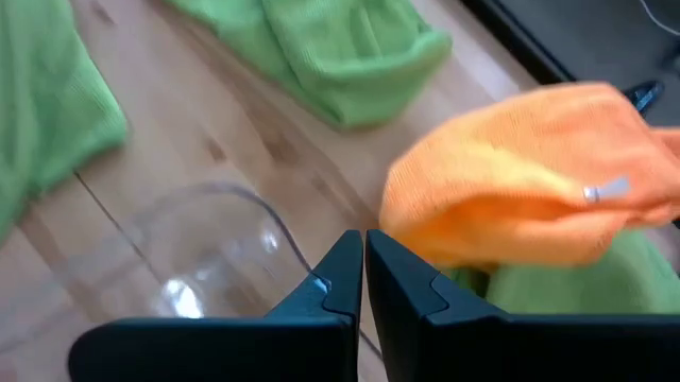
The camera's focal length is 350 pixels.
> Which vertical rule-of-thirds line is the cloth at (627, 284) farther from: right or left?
left
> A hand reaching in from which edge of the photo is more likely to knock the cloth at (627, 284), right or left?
right
